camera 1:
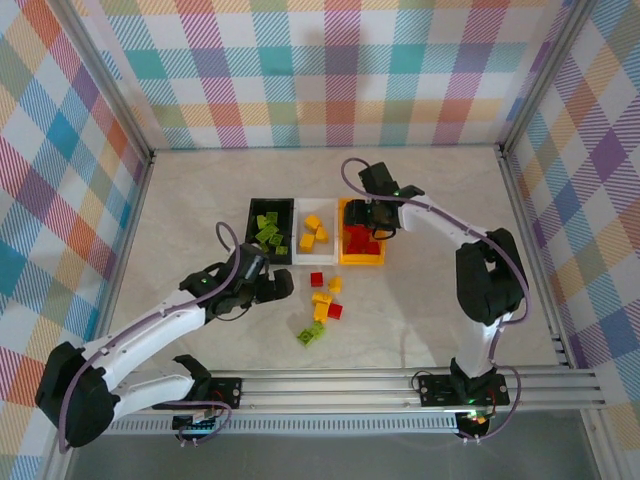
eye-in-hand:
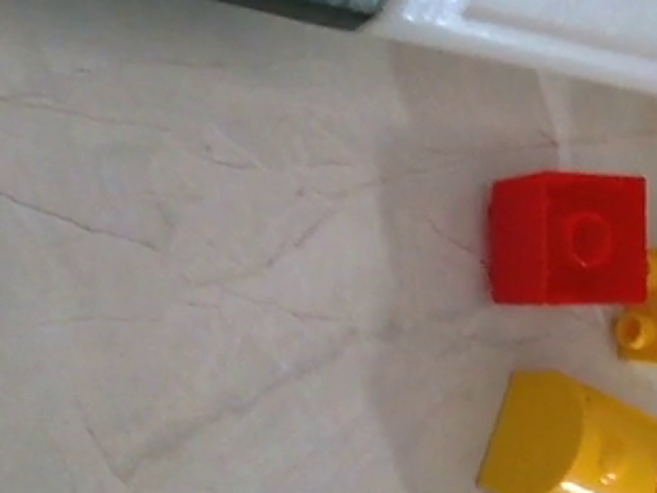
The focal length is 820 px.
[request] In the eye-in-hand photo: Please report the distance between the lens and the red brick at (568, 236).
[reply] around 203 millimeters
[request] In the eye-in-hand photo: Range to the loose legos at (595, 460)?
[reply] around 193 millimeters
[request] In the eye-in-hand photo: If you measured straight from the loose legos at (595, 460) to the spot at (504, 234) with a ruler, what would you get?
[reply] around 58 millimeters
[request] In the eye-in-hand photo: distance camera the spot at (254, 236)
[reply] around 191 millimeters
